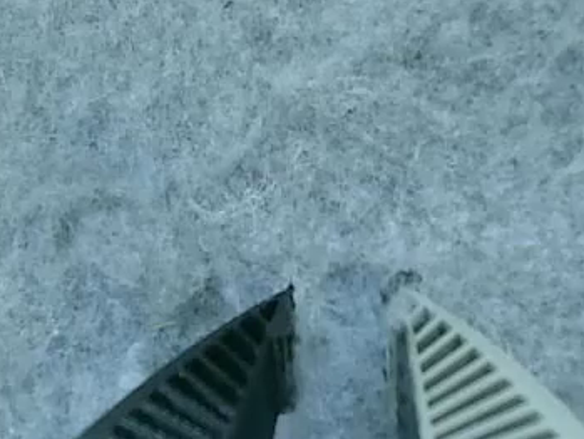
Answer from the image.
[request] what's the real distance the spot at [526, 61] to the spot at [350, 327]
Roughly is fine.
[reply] 5 centimetres.
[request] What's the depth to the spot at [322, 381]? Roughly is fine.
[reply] 13 centimetres.
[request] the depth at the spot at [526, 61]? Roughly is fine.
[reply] 12 centimetres.
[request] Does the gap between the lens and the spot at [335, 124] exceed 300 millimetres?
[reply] No.
